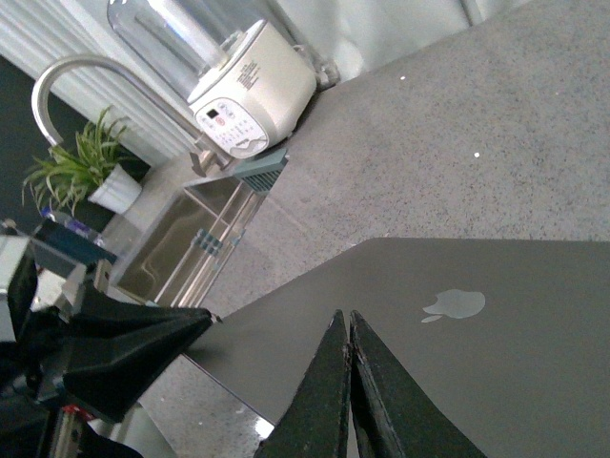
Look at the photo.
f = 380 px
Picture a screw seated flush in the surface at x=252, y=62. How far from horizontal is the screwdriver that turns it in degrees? About 3 deg.
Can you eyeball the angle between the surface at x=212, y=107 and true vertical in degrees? About 2 deg.
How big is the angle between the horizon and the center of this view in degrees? About 30 deg.
